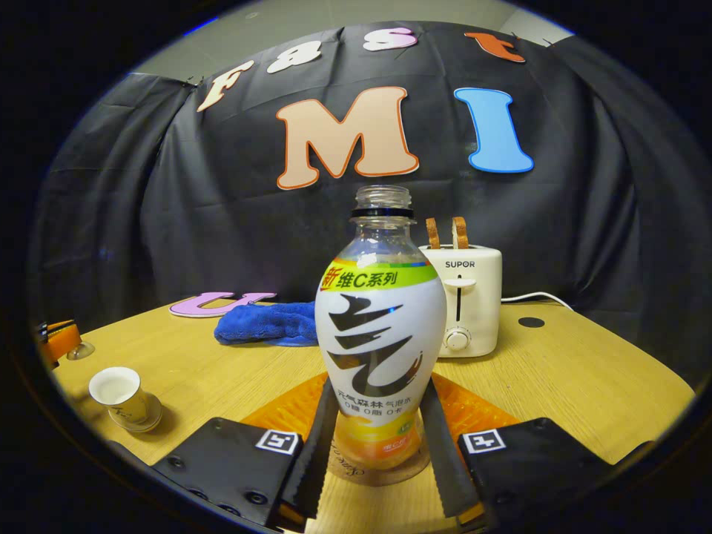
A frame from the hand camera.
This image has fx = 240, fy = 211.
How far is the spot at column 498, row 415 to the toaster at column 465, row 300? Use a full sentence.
The distance from the spot at column 498, row 415 to the toaster at column 465, row 300 is 21.0 cm.

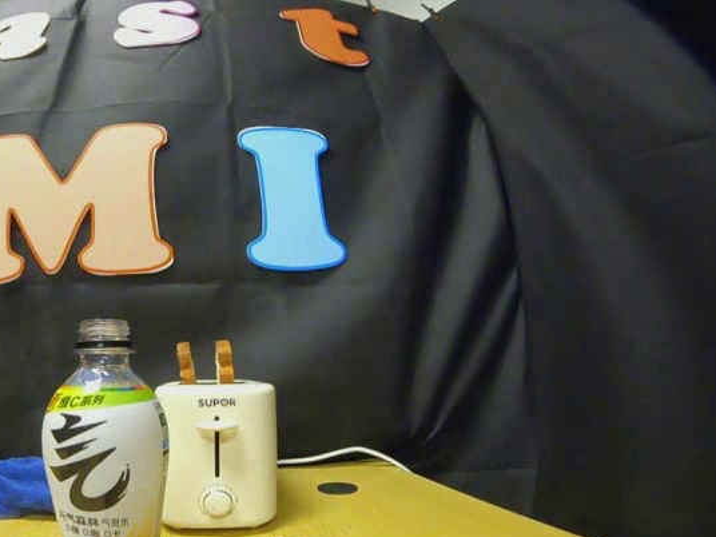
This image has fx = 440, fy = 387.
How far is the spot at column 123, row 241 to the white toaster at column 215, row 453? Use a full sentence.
The distance from the spot at column 123, row 241 to the white toaster at column 215, row 453 is 45.4 cm.

